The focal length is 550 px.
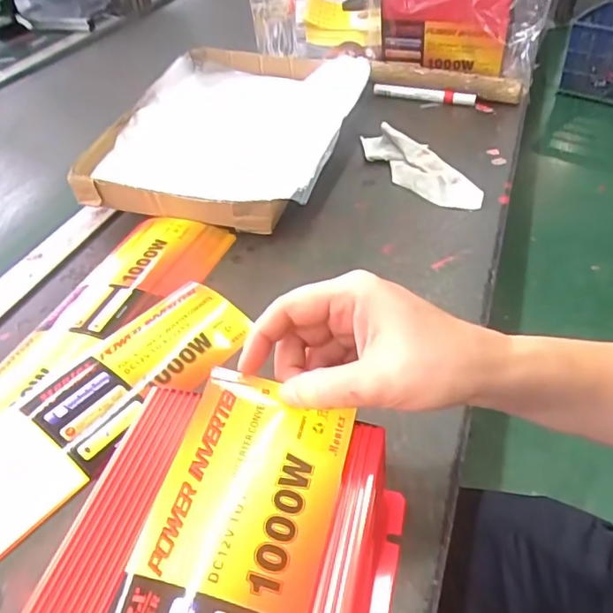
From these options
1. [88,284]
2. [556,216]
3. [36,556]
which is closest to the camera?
[36,556]

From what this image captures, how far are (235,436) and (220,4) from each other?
3.496 feet

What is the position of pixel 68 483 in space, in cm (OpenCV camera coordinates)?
(-15.2, 11.3, 34.9)

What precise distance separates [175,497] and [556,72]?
240.1 centimetres

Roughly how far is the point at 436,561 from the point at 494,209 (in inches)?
14.07

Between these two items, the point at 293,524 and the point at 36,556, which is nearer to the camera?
the point at 293,524

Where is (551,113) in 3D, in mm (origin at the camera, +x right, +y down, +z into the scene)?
(980, -771, 2191)

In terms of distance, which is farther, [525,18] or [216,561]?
[525,18]

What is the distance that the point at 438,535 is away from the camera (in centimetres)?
32.0

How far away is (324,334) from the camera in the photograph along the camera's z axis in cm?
30.4

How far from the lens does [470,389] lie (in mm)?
271

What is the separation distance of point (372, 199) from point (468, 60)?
305mm

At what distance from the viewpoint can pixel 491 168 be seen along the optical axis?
0.61 meters

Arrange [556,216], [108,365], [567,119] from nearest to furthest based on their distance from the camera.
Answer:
[108,365]
[556,216]
[567,119]

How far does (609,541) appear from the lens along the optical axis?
0.46 metres

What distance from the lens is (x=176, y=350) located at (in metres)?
0.42

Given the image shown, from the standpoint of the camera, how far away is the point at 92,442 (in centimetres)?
36.6

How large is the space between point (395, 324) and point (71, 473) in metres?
0.23

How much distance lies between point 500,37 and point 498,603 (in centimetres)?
62.7

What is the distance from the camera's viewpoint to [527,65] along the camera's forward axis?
0.75m

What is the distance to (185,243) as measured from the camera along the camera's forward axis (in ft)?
1.67

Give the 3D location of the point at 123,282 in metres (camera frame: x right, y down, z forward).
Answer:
(-0.157, -0.021, 0.471)

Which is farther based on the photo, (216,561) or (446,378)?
(446,378)
